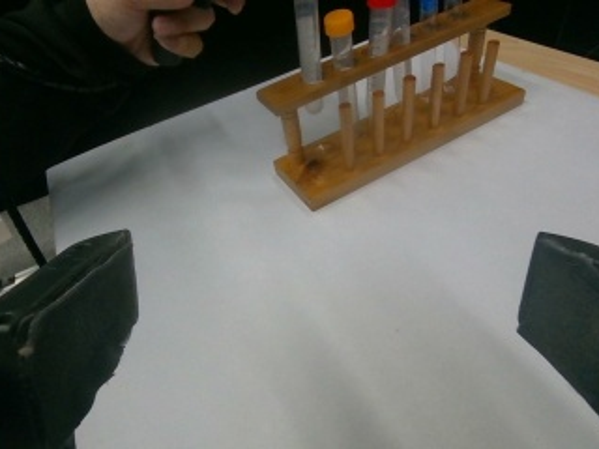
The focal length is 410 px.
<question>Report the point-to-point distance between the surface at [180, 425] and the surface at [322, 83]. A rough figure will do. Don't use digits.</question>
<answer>twenty-five centimetres</answer>
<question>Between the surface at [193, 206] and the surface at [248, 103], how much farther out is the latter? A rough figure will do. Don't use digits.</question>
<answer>twelve centimetres</answer>
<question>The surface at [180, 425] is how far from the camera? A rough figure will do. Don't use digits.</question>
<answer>twenty-three centimetres</answer>
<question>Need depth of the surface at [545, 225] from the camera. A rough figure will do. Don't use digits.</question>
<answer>twenty-nine centimetres</answer>
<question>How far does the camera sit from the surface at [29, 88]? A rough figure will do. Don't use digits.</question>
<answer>thirty-two centimetres</answer>
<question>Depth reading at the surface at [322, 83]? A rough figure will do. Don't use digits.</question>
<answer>thirty-one centimetres</answer>
